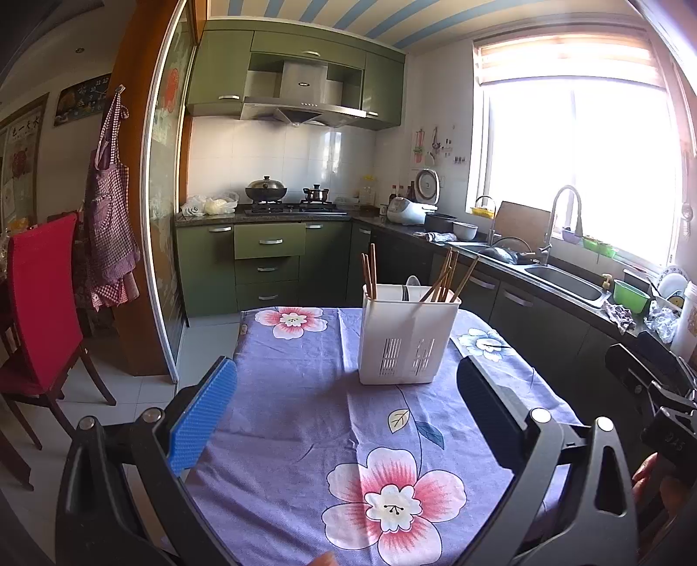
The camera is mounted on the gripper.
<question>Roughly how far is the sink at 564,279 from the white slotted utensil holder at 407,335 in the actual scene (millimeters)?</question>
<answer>I'd say 1089 millimeters.</answer>
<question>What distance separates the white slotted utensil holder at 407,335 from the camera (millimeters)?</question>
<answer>About 381 millimeters.</answer>
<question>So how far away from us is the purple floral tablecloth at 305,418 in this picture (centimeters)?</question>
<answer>The camera is 33.9 centimeters from the purple floral tablecloth at 305,418.</answer>
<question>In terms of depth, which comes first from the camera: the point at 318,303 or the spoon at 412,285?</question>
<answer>The spoon at 412,285.</answer>
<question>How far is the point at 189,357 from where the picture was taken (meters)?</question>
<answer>It's 1.422 meters away.</answer>
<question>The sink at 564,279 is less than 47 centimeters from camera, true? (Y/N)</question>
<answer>N</answer>
